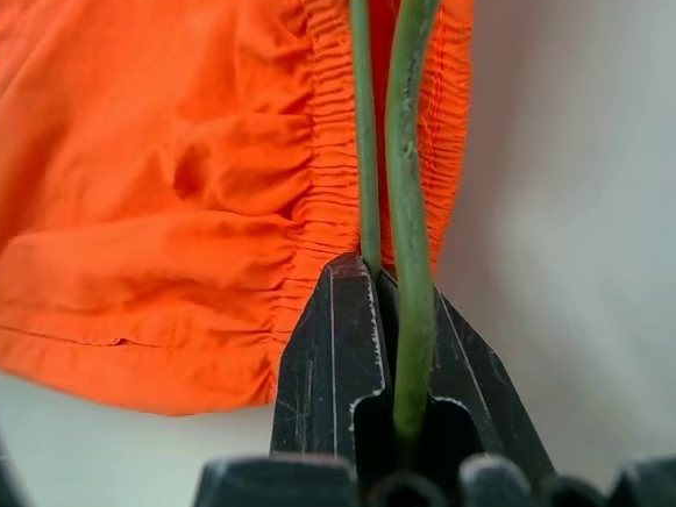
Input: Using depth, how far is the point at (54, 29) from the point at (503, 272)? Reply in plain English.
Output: Looks like 8 inches.
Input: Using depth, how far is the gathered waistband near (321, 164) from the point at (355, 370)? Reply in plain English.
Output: Looks like 2 inches.
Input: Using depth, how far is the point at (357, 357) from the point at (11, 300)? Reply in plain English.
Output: Looks like 8 inches.
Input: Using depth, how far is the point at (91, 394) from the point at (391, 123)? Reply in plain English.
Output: Looks like 6 inches.
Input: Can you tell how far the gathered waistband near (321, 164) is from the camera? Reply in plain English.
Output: It's about 4 inches away.
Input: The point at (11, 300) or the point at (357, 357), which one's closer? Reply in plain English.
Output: The point at (357, 357) is in front.
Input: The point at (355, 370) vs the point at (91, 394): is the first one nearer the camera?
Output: yes
